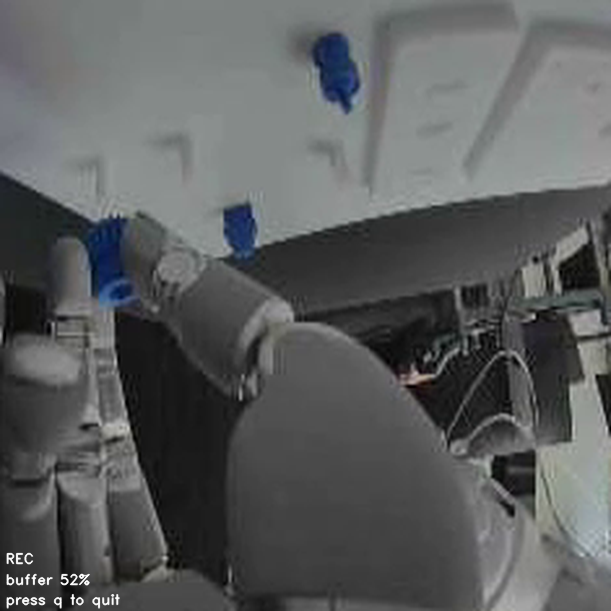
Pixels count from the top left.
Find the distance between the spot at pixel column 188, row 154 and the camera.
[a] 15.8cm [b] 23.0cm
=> [a] 15.8cm
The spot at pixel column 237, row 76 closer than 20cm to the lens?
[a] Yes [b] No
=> [a] Yes
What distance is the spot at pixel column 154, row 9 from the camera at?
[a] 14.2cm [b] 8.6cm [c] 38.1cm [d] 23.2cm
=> [b] 8.6cm
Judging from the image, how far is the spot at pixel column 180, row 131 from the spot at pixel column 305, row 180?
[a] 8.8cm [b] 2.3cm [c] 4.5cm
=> [a] 8.8cm
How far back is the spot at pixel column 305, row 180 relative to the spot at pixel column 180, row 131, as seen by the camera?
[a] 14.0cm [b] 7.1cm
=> [b] 7.1cm
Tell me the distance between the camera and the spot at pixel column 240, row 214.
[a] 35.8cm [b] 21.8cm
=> [b] 21.8cm
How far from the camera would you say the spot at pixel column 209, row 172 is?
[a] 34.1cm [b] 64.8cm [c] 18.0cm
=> [c] 18.0cm
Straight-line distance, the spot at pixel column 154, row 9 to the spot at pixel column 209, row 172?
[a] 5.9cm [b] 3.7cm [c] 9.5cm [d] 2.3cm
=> [c] 9.5cm
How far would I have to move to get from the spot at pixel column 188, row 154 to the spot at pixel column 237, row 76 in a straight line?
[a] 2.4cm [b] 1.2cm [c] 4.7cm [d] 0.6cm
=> [c] 4.7cm
